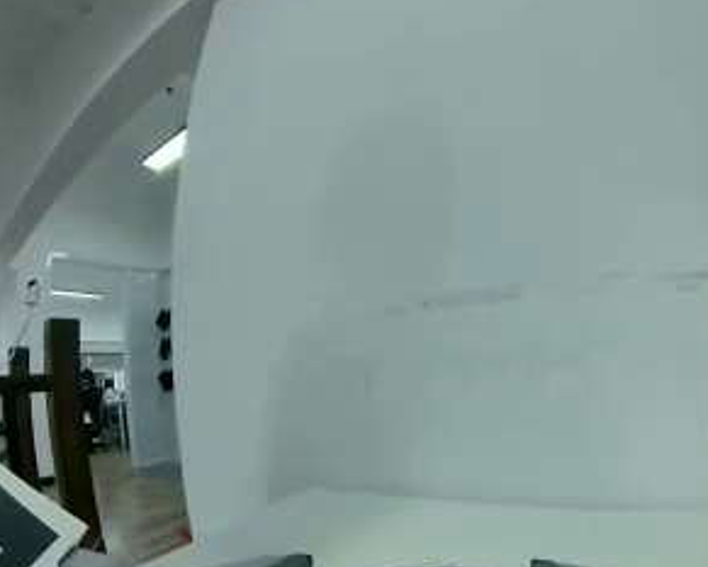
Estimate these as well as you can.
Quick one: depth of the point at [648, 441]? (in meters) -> 0.317 m, roughly.
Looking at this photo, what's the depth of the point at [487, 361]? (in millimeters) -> 450 mm, roughly.
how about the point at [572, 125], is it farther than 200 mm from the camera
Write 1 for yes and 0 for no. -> 1
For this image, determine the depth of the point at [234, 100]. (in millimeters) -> About 878 mm.
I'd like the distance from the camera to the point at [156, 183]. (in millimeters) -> Maybe 3782 mm.
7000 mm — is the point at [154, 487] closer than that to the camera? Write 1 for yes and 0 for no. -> 1
